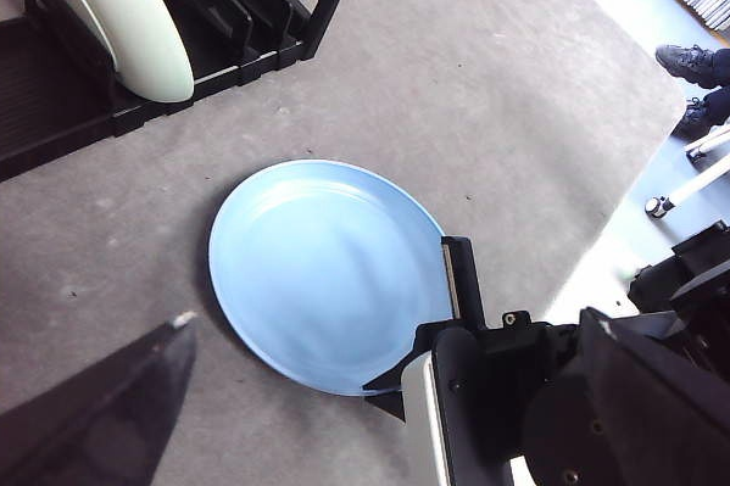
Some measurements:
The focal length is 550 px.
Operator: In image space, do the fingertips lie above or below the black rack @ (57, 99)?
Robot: below
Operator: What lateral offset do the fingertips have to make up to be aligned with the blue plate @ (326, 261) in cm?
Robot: left: 5.1 cm
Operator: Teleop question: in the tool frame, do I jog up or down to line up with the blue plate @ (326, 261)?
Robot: down
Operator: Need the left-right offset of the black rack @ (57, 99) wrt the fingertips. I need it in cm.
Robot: left: 24.7 cm
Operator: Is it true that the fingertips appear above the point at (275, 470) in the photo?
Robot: yes
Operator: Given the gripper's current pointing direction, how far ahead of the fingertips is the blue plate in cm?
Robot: 29.0 cm
